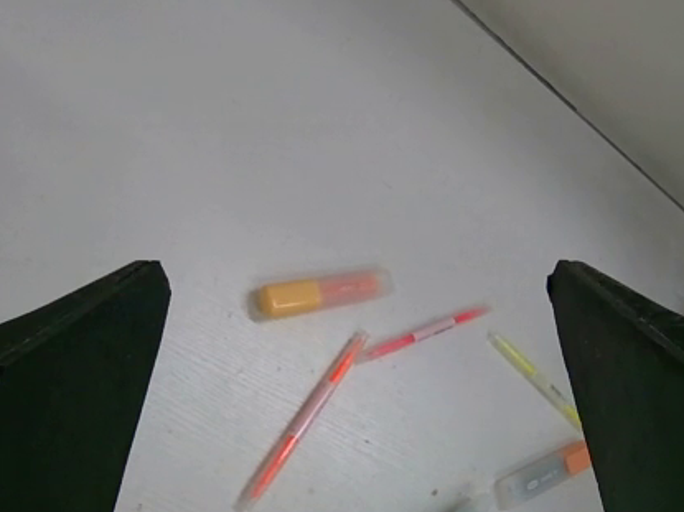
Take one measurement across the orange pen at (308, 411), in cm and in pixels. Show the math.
True span ≈ 15.3 cm
Opposite edges: (240, 510), (364, 331)
Apparent span = √((364 - 240)² + (510 - 331)²) = 218 px
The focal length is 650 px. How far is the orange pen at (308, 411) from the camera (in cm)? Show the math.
Depth = focal length · true span / apparent span = 650 · 15.3 / 218 = 45.6 cm
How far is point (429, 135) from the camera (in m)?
0.628
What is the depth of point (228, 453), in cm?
41.0
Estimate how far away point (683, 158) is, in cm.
83.7
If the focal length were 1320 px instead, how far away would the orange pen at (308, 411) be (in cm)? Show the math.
Depth = focal length · true span / apparent span = 1320 · 15.3 / 218 = 92.6 cm
